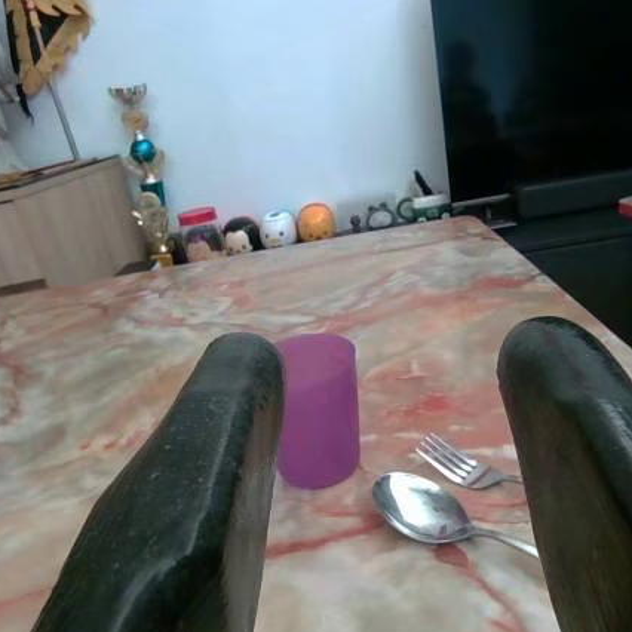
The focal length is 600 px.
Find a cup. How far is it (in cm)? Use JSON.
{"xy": [316, 408], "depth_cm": 35.3}
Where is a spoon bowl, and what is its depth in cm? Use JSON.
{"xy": [416, 508], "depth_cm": 32.4}
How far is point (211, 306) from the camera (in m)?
0.785
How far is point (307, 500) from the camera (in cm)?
37.8
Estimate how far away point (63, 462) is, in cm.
47.2
